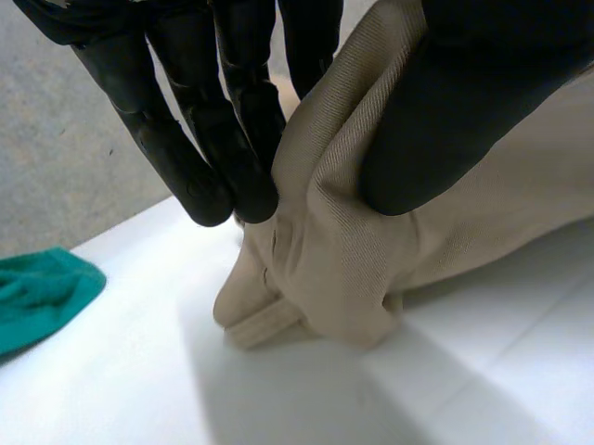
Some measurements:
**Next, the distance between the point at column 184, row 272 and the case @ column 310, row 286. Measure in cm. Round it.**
not in frame

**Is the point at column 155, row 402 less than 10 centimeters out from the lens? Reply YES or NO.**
NO

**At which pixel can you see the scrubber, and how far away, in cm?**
no scrubber in this image

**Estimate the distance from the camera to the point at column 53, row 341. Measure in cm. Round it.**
28 centimeters

